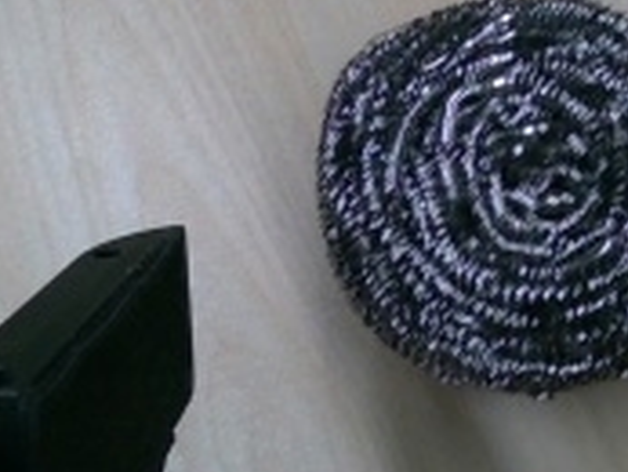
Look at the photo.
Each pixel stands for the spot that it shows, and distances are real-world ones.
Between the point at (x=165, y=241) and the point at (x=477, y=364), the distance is 0.047 meters.
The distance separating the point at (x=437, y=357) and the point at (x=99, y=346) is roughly 0.053 meters.
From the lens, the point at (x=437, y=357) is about 0.112 meters away.
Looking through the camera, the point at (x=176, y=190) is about 0.154 meters away.
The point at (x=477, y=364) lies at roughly 0.109 meters from the camera.
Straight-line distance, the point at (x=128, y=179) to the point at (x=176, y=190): 0.010 meters.
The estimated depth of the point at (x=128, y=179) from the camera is 0.156 meters.
